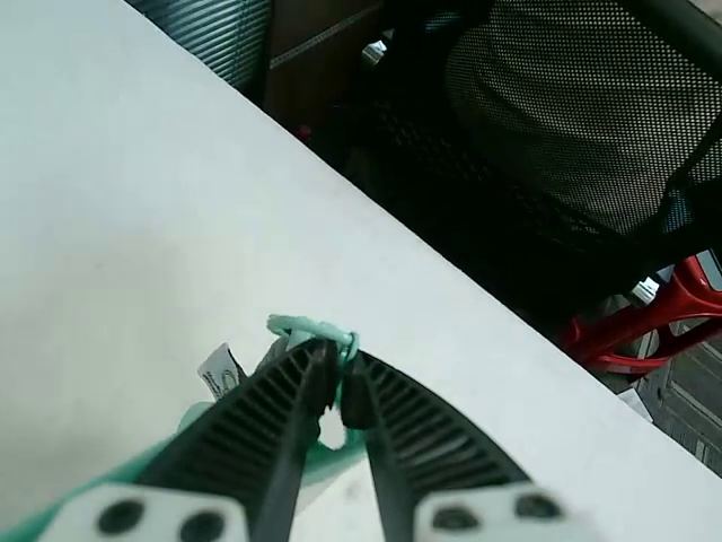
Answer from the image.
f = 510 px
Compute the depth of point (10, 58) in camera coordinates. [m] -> 0.340 m
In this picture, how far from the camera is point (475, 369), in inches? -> 14.8 in
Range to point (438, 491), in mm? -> 82 mm
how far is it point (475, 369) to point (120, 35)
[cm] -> 36.2 cm
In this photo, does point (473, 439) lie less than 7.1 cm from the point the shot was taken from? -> Nope
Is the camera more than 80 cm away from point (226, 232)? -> Nope
